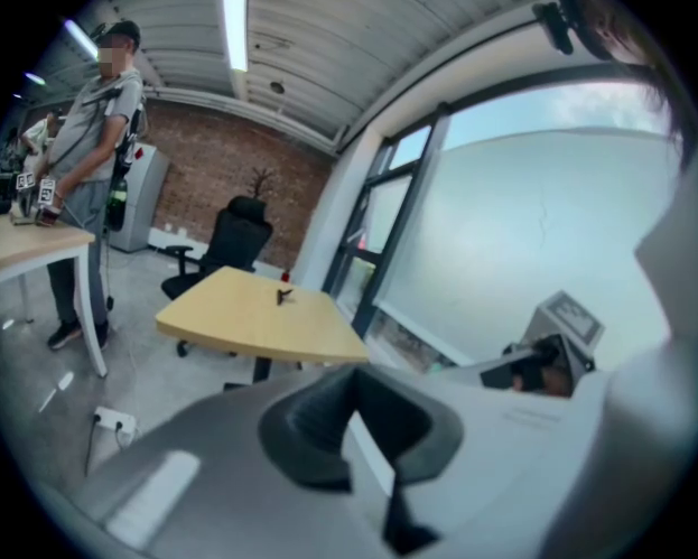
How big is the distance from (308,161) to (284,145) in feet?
1.69

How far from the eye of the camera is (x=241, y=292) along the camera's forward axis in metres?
0.61

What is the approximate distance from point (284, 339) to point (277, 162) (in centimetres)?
304.6

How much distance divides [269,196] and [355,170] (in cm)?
156.4

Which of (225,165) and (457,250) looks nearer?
(457,250)

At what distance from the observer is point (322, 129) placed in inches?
92.30

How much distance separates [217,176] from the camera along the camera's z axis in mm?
2076

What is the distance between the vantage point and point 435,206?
3.319 feet

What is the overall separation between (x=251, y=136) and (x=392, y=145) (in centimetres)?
227.1

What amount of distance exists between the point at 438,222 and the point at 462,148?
0.60 m

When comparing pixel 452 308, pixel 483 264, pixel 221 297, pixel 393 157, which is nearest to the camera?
pixel 221 297

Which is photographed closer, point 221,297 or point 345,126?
point 221,297

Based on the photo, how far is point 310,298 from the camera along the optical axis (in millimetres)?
865

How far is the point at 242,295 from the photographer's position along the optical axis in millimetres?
597

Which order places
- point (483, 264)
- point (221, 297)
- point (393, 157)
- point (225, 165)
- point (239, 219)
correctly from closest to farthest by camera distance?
point (221, 297) → point (483, 264) → point (239, 219) → point (393, 157) → point (225, 165)

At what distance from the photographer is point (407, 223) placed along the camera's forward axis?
1131 millimetres

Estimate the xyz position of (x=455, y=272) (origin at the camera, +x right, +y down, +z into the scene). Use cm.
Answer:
(55.3, -3.5, 79.1)

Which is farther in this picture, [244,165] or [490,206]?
[244,165]

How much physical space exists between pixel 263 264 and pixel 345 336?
2.67 meters

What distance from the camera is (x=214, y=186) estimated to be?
2.10m

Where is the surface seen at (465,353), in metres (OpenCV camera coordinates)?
(0.525, 0.336, 0.636)

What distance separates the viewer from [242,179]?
88.86 inches

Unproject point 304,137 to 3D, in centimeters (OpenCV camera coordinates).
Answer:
(-74.2, -232.3, 223.8)
